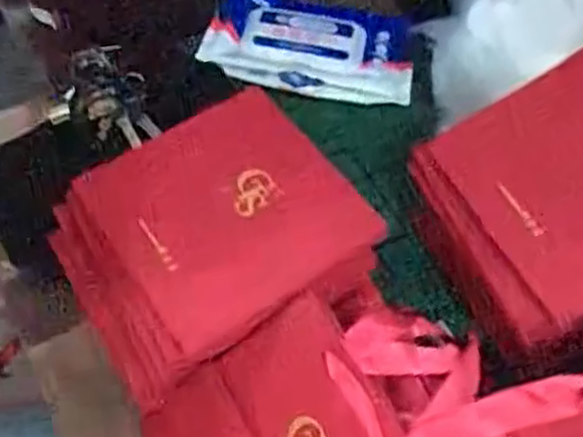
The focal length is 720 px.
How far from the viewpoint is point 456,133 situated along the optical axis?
18.01 inches

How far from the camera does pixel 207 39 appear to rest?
56.5cm

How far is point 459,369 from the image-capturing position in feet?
1.278

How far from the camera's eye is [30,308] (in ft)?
3.226

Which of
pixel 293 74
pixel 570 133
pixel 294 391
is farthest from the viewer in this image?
pixel 293 74

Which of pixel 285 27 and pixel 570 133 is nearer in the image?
pixel 570 133

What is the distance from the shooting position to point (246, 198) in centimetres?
42.9

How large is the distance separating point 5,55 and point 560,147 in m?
0.802

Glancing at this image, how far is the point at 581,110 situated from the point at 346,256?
16.3cm

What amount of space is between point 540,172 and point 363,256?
12.0 centimetres

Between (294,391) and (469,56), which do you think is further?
(469,56)

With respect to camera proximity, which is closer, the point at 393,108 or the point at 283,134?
the point at 283,134

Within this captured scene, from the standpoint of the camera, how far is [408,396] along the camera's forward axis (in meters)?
0.384

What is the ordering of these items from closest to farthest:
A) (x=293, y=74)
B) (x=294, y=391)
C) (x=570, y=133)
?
1. (x=294, y=391)
2. (x=570, y=133)
3. (x=293, y=74)

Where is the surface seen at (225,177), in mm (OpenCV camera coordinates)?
(-41, -26, 448)

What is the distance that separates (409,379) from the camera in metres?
0.386

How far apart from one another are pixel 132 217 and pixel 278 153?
10.1 centimetres

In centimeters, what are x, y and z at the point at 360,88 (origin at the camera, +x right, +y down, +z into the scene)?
(5.3, -10.0, 56.1)

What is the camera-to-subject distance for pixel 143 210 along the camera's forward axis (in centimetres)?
43.5

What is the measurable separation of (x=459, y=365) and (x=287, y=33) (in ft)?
1.002

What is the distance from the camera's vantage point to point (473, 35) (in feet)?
1.688

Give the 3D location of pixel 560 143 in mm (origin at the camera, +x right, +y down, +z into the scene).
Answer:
(159, -45, 436)

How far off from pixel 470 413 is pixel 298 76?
0.295m
